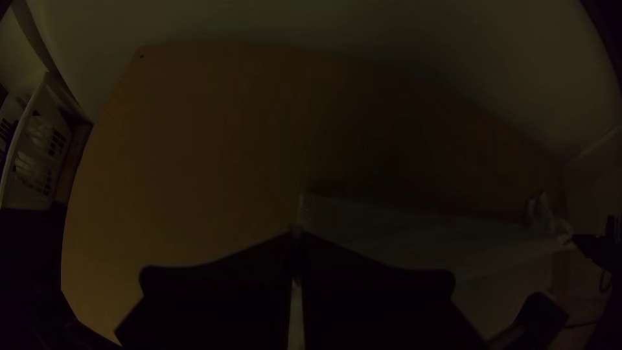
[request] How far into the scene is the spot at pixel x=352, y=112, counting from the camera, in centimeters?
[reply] 25.1 cm
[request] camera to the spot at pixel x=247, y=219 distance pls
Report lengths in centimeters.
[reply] 19.6 cm
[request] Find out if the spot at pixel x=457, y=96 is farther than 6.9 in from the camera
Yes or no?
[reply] yes
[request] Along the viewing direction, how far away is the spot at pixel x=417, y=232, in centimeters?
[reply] 20.9 cm
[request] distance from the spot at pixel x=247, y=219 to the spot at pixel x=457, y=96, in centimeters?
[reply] 39.1 cm
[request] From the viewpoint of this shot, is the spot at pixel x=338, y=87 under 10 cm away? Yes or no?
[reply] no
